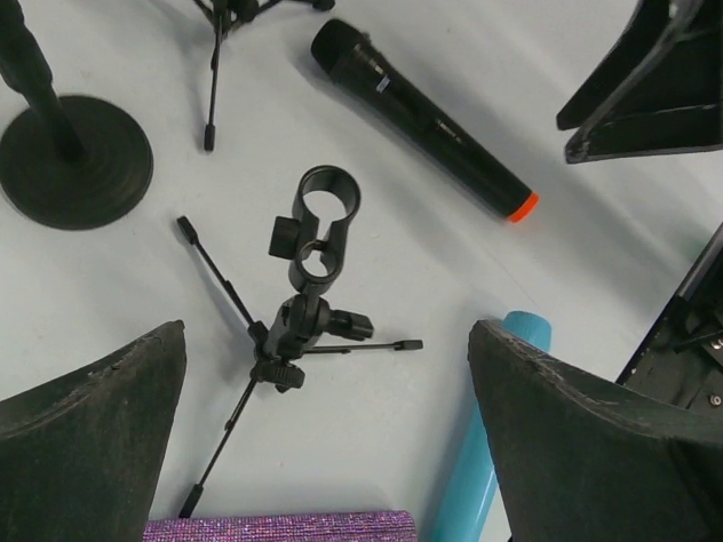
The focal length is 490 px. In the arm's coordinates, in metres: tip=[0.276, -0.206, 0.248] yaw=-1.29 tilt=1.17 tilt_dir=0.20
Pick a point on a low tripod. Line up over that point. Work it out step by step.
Low tripod: pixel (306, 318)
Where the gripper would land: (293, 361)
Gap right in the image ≈ 0.001 m
Gap up in the image ≈ 0.013 m
Image right, in the arm's axes = (cos(yaw), sin(yaw)) = (cos(-1.29), sin(-1.29)) = (0.277, -0.961)
Image up, in the arm's axes = (-sin(yaw), cos(yaw)) = (0.961, 0.277)
Move = gap right * image right + gap up * image up = 0.001 * (0.277, -0.961) + 0.013 * (0.961, 0.277) = (0.013, 0.003) m
Target = tip + move = (0.276, -0.206) + (0.013, 0.003) = (0.289, -0.203) m
Distance to move = sqrt(0.013^2 + 0.003^2) = 0.013 m
Lined up before the move (within 0.02 m)? 0.013 < 0.02, so yes
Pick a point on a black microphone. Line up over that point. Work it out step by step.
Black microphone: pixel (357, 68)
Where the gripper would land: (293, 361)
Gap right in the image ≈ 0.063 m
Gap up in the image ≈ 0.260 m
Image right, in the arm's axes = (cos(yaw), sin(yaw)) = (cos(-1.29), sin(-1.29)) = (0.277, -0.961)
Image up, in the arm's axes = (-sin(yaw), cos(yaw)) = (0.961, 0.277)
Move = gap right * image right + gap up * image up = 0.063 * (0.277, -0.961) + 0.260 * (0.961, 0.277) = (0.267, 0.011) m
Target = tip + move = (0.276, -0.206) + (0.267, 0.011) = (0.543, -0.195) m
Distance to move = sqrt(0.267^2 + 0.011^2) = 0.267 m
Lined up before the move (within 0.02 m)? 0.267 >= 0.02, so no
